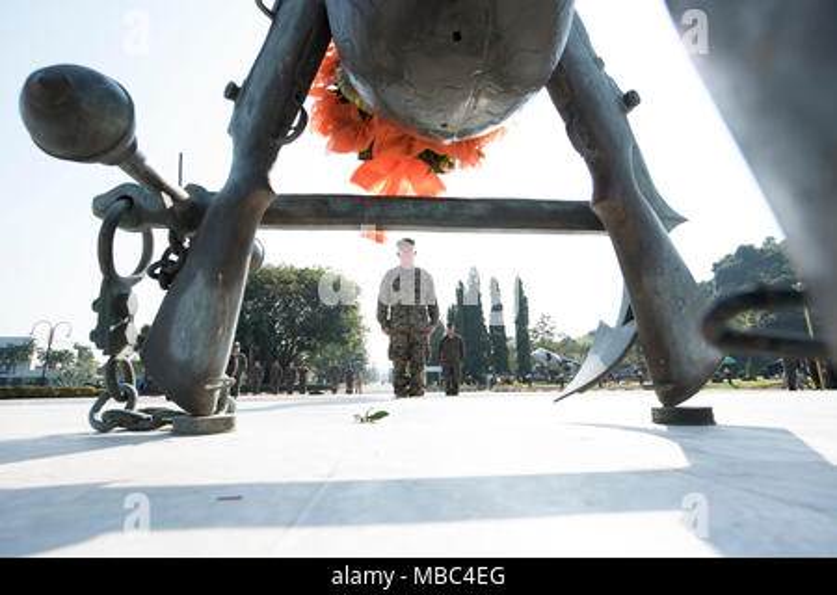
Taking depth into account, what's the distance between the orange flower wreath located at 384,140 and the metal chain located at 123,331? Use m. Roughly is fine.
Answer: 0.69m.
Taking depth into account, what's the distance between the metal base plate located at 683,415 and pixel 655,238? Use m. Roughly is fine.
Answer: 0.35m.
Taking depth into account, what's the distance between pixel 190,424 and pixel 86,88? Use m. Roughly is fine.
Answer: 0.59m.
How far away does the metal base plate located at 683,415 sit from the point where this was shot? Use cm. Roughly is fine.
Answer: 109cm.
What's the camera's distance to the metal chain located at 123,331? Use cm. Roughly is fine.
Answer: 101cm.
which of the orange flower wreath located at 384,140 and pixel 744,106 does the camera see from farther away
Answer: The orange flower wreath located at 384,140.
